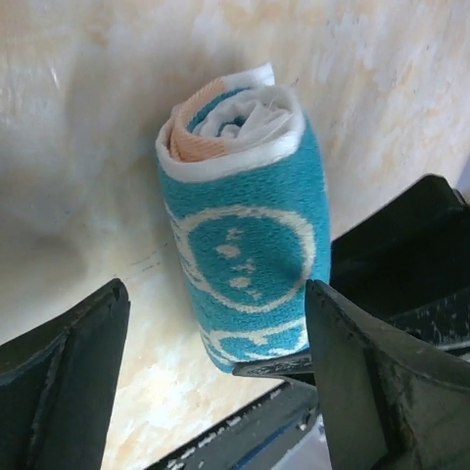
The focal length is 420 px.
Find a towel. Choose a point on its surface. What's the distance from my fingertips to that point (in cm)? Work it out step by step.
Where the fingertips would meet: pixel (215, 290), depth ≈ 14.9 cm
Towel: pixel (238, 156), depth ≈ 12.4 cm
Forward = object depth − fingertip depth = 12.4 − 14.9 = -2.5 cm
Right of the fingertips ≈ 0.7 cm
Down from the fingertips ≈ -4.2 cm
Total distance = √(forward² + right² + down²) = √((-2.5)² + 0.7² + (-4.2)²) = 4.9 cm
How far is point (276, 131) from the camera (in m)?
0.124
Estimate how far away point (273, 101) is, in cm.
13.4
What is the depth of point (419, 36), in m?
0.315
